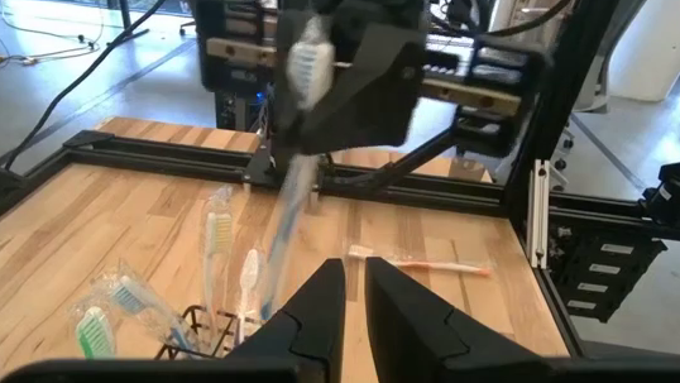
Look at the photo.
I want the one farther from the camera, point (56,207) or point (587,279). Point (587,279).
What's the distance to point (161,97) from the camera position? 2.976 m.
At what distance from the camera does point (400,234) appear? 0.592 m.
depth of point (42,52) 3.459 m.
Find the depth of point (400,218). 0.625 m.
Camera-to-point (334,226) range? 0.590 m.
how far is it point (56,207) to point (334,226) 0.397 m.
